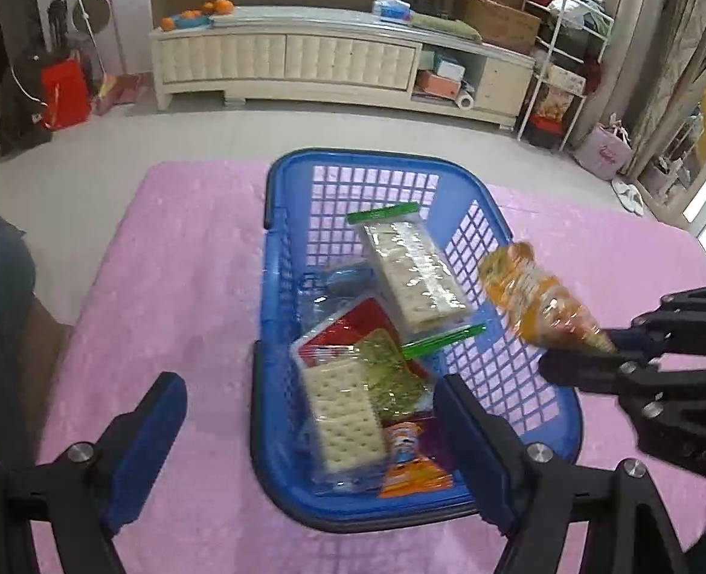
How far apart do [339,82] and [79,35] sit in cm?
127.8

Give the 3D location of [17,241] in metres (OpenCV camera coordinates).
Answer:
(-0.517, -0.067, 0.397)

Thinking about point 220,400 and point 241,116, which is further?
point 241,116

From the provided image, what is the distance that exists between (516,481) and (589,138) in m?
2.003

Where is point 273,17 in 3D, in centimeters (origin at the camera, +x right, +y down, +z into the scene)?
(-27.1, -102.4, 111.2)

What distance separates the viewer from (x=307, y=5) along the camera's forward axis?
1332 millimetres

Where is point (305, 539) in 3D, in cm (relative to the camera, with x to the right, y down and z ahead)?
(-2.7, 17.6, 21.3)

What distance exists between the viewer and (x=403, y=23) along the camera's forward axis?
121.6cm

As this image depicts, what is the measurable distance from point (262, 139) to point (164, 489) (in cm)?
125.7

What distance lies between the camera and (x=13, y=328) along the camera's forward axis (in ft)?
1.214

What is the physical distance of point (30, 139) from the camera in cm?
103.9

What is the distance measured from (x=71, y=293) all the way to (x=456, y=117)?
67.21 inches

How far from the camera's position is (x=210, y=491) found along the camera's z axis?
222mm

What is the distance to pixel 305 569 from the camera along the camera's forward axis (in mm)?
199

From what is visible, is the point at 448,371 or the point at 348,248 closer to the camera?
the point at 448,371

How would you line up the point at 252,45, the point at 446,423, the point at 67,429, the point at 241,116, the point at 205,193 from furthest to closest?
the point at 241,116 > the point at 252,45 > the point at 205,193 > the point at 67,429 > the point at 446,423

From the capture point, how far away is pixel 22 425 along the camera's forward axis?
0.363 metres

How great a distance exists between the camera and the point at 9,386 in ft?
1.130

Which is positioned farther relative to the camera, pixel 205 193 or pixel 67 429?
pixel 205 193

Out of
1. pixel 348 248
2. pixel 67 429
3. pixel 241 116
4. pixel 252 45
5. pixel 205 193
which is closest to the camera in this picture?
pixel 67 429

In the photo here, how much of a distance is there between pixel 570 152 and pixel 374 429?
1.979 m

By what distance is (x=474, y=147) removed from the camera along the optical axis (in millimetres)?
1457

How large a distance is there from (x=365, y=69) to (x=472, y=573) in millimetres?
1568
